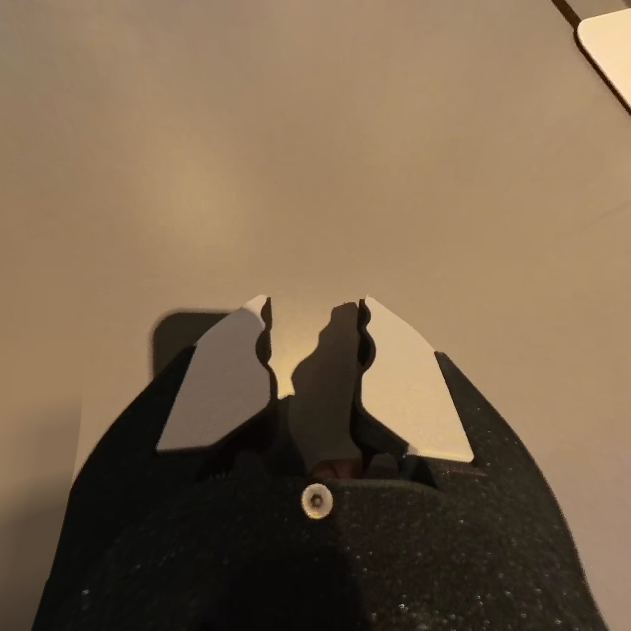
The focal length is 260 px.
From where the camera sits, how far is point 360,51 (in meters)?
0.206

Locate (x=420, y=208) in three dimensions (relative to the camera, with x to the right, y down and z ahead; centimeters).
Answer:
(7.3, -7.4, 18.3)

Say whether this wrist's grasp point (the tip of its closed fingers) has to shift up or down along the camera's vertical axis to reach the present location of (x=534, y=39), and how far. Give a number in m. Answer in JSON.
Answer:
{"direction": "up", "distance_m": 0.249}

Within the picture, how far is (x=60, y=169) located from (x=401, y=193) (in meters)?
0.203

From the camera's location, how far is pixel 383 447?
2.69 inches

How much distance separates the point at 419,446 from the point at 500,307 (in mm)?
155

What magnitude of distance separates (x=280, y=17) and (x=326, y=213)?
16.5 centimetres

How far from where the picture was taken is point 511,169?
20.6 cm

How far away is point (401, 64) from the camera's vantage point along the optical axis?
0.690 feet

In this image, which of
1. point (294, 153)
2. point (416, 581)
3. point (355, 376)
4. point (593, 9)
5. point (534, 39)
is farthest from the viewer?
point (593, 9)

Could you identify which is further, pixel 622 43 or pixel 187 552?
pixel 622 43

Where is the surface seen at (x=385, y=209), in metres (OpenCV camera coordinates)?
(0.047, -0.071, 0.178)

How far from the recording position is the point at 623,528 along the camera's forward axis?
0.156m

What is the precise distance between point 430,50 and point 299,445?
0.317m

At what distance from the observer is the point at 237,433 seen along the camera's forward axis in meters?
0.065

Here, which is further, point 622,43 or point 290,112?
point 622,43

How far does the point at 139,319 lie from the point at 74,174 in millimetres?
91

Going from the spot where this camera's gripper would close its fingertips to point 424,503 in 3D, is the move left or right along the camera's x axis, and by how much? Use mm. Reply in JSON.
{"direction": "right", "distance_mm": 20}

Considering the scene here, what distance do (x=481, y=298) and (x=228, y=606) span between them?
0.192 metres

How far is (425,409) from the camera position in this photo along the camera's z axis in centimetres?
7.0

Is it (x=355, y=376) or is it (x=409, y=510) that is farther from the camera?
(x=355, y=376)

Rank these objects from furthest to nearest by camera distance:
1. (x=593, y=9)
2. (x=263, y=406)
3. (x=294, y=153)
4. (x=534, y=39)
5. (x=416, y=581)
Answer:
(x=593, y=9)
(x=534, y=39)
(x=294, y=153)
(x=263, y=406)
(x=416, y=581)

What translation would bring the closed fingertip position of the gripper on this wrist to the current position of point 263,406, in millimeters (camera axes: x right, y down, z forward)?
(-13, 35, -73)

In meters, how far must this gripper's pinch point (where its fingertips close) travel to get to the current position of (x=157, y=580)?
0.117

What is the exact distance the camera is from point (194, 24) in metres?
0.183

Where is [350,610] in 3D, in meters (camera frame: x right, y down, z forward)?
(0.005, 0.041, 0.037)

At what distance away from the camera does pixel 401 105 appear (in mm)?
201
